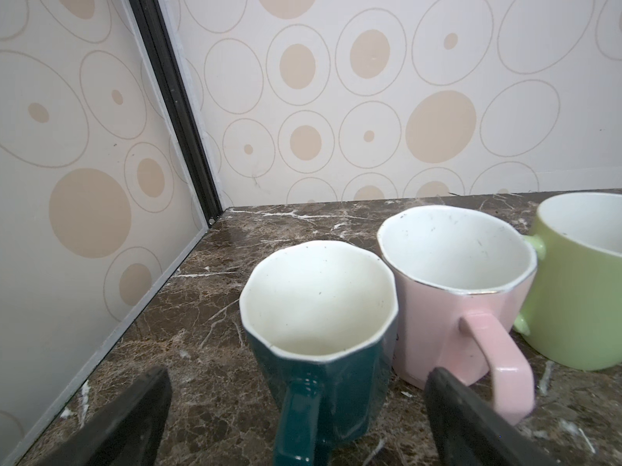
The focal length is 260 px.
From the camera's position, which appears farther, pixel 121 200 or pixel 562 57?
pixel 562 57

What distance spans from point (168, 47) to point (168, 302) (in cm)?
37.4

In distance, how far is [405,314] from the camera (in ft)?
0.504

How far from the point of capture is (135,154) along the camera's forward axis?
1.248ft

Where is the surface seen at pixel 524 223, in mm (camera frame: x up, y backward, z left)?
(12, -360, -281)

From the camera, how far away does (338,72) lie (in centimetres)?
41.6

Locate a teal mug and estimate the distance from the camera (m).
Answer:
(318, 335), 0.190 m

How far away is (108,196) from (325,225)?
305 mm

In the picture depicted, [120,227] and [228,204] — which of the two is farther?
[228,204]

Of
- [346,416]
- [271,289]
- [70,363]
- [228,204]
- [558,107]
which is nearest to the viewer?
[346,416]

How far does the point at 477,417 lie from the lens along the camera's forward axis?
7.1cm

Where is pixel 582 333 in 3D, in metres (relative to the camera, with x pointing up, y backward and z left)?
(-0.062, -0.183, -0.179)

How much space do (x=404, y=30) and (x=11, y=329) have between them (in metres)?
0.570

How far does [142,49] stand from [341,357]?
1.672 ft

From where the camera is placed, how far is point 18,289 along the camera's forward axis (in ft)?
0.780

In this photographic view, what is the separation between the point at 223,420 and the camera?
198 millimetres

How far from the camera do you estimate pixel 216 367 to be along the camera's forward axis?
0.235m

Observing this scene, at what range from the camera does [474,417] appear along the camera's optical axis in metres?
0.071
